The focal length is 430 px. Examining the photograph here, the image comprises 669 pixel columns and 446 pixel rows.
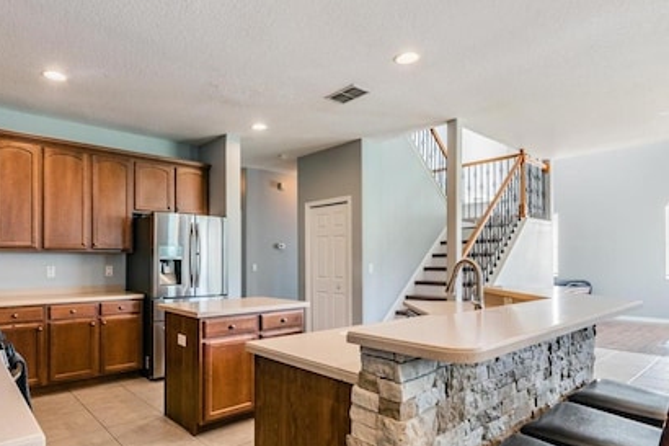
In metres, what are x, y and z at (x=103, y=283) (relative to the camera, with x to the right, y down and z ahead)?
(-2.58, 0.68, 4.45)

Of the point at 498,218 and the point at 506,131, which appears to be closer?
the point at 506,131

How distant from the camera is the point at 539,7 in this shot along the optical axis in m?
2.71

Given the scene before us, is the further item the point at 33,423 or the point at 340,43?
the point at 340,43

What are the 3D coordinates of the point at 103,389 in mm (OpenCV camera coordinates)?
(-2199, 1582, 3713)

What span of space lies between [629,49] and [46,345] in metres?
5.05

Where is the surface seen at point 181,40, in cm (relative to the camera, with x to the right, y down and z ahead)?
(-101, -117, 278)

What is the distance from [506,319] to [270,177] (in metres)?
6.11

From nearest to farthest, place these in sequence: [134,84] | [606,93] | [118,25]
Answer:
[118,25]
[134,84]
[606,93]

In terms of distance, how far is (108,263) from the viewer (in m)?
4.49

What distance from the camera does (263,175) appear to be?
727cm

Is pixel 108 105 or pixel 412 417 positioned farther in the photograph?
pixel 108 105

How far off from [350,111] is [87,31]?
2466 millimetres

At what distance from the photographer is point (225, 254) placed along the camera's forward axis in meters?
4.77

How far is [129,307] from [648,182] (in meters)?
9.28

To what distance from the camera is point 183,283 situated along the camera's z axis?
14.1 feet

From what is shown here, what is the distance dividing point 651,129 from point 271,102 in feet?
14.8

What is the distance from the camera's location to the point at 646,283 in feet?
28.8

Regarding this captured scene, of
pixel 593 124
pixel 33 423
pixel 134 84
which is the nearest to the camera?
pixel 33 423

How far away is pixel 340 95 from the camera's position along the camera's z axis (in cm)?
392

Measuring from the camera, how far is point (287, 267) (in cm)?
746

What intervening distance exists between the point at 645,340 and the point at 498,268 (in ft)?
9.05

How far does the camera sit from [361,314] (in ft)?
17.6
